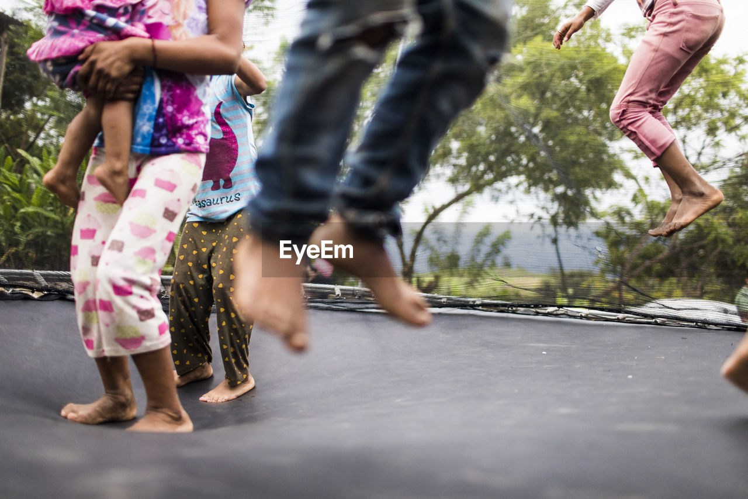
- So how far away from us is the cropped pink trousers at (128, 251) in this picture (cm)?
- about 171.4 centimeters
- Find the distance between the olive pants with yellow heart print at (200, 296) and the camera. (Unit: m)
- about 2.407 meters
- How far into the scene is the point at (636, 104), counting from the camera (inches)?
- about 95.7 inches
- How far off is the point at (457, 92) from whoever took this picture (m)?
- about 1.401 meters
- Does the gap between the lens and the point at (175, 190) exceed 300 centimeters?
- nope
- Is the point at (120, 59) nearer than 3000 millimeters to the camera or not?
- yep
